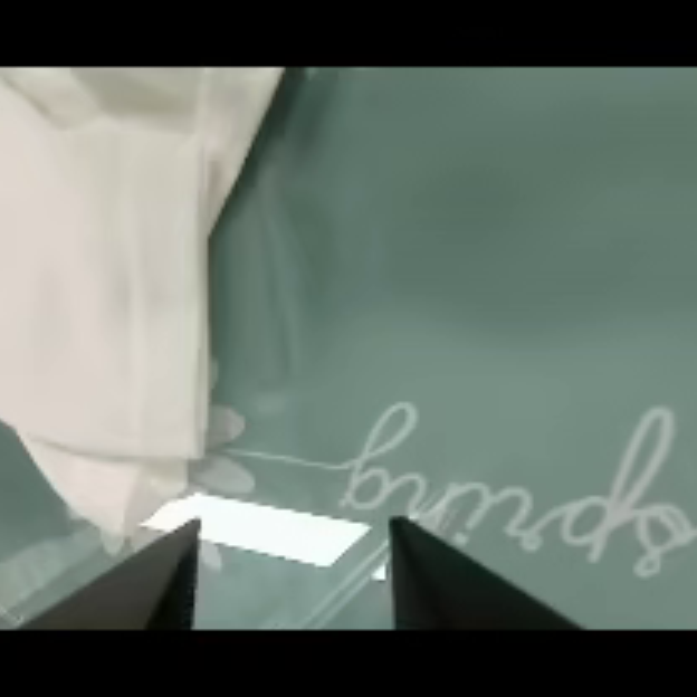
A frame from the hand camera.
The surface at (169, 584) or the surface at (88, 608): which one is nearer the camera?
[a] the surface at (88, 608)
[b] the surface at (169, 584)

[a] the surface at (88, 608)

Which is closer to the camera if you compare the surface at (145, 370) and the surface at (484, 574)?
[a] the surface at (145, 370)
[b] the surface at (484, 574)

[b] the surface at (484, 574)

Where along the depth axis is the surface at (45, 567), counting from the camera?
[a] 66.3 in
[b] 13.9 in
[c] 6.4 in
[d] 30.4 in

[b] 13.9 in

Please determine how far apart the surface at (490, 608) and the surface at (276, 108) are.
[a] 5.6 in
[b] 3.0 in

[a] 5.6 in

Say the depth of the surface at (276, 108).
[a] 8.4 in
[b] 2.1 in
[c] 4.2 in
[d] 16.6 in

[a] 8.4 in

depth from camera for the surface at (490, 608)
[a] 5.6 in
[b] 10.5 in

[a] 5.6 in

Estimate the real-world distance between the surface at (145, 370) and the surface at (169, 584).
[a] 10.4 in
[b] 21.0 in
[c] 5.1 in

[c] 5.1 in

